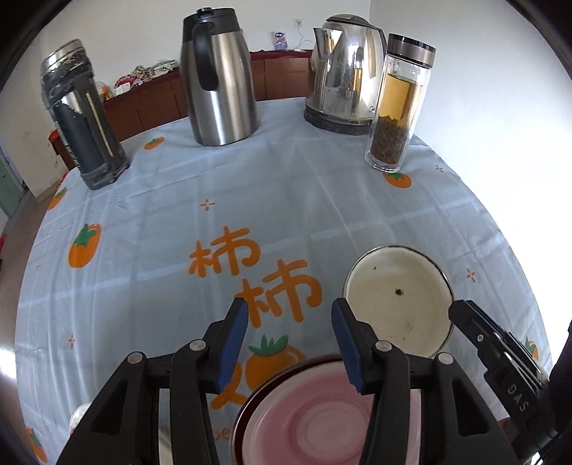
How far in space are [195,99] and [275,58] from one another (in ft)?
5.667

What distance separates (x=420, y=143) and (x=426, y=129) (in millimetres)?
1526

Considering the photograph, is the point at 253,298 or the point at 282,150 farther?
the point at 282,150

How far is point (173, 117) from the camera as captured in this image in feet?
5.109

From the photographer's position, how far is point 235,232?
0.811 feet

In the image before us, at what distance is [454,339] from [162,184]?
453mm

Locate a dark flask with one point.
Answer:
(84, 118)

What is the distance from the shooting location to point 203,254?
0.760ft

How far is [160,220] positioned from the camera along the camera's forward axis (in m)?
0.261

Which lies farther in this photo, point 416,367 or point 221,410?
point 221,410

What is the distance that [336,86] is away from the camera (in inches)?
12.68

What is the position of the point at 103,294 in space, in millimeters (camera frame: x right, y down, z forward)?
(-234, 60, 200)

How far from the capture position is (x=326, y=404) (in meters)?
0.126

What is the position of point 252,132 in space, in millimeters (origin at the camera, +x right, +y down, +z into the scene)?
(-68, -216, 374)

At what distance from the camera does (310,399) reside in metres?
0.121

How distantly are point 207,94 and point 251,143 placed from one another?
121mm

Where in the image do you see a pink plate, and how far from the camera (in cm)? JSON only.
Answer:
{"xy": [315, 419], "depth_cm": 12.6}

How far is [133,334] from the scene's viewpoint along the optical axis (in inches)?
6.99

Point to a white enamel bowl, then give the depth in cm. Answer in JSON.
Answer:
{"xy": [397, 297], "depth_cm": 20.2}

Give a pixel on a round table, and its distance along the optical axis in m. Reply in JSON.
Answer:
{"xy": [150, 222], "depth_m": 0.260}

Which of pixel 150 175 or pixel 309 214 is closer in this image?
pixel 309 214
